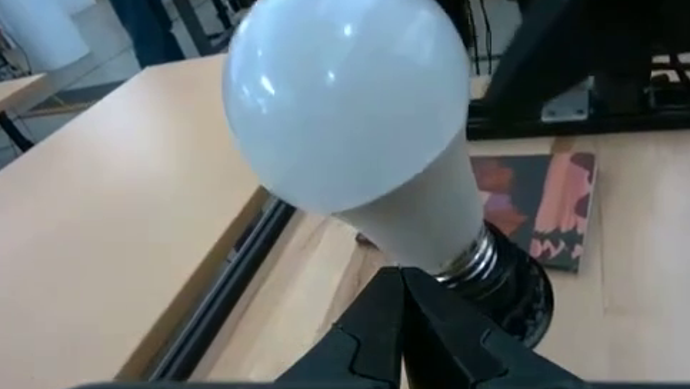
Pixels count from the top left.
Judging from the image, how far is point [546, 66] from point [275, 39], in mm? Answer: 85 mm
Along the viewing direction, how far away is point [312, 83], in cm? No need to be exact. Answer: 9 cm
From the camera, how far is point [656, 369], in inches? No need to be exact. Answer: 12 in
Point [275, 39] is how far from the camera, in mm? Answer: 91 mm
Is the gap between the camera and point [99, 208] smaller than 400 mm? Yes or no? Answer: no
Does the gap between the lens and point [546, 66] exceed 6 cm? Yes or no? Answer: yes
